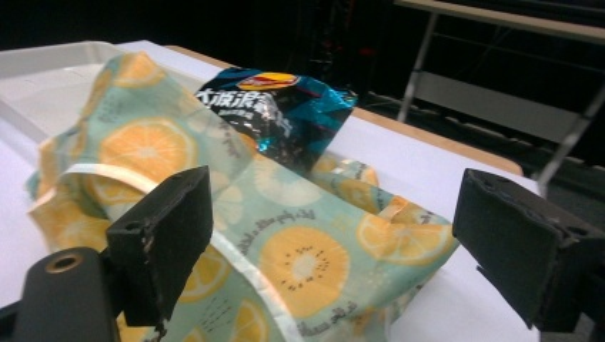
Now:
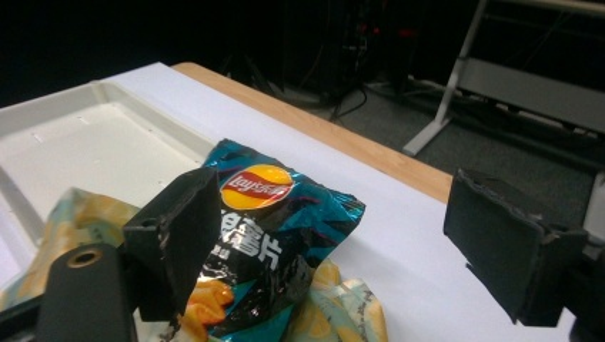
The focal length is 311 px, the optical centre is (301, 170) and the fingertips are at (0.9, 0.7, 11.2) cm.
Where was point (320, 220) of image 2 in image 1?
[320, 112]
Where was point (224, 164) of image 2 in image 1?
[234, 74]
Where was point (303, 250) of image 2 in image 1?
[305, 142]
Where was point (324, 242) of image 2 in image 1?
[323, 135]
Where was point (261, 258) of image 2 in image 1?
[278, 125]
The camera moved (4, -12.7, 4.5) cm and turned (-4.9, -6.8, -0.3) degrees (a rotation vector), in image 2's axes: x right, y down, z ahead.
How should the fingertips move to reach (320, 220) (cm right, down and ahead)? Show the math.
Same point in image 1: (320, 112)
Lens distortion: small
Corrected for the turn = (320, 112) rotated by (4.9, 6.8, 0.3) degrees = (359, 83)
Disparity in y = 83 - 220 = -137 px
Pixels from centre = 83 - 170 = -87 px
Depth = (focal length · move down - pixels from centre · move ahead) / disparity = (311 · (-12.7) - (-87) · 4.5) / (-137) = (-3949.7 - (-391.5)) / (-137) = -3558.2 / (-137) = 26.0 cm
Right of the camera = (x - centre x) · depth / focal length = (320 - 301) · 26.0 / 311 = 1.6 cm
Down from the camera = (y - centre y) · depth / focal length = (220 - 170) · 26.0 / 311 = 4.2 cm
Offset = (right, down, depth) - fingertips = (1.6, 4.2, 26.0) - (0.9, 0.7, 11.2) = (0.7, 3.5, 14.8) cm
Between the fingers? no
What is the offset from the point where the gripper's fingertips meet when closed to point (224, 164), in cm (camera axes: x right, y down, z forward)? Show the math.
Same point in image 1: (234, 74)
Lens distortion: small
Corrected for the turn = (234, 74) rotated by (4.9, 6.8, 0.3) degrees = (271, 46)
Disparity in y = 46 - 164 = -118 px
Pixels from centre = 46 - 170 = -124 px
Depth = (focal length · move down - pixels from centre · move ahead) / disparity = (311 · (-12.7) - (-124) · 4.5) / (-118) = (-3949.7 - (-558)) / (-118) = -3391.7 / (-118) = 28.7 cm
Right of the camera = (x - centre x) · depth / focal length = (224 - 301) · 28.7 / 311 = -7.1 cm
Down from the camera = (y - centre y) · depth / focal length = (164 - 170) · 28.7 / 311 = -0.6 cm
Offset = (right, down, depth) - fingertips = (-7.1, -0.6, 28.7) - (0.9, 0.7, 11.2) = (-8.0, -1.3, 17.5) cm
Between the fingers? no
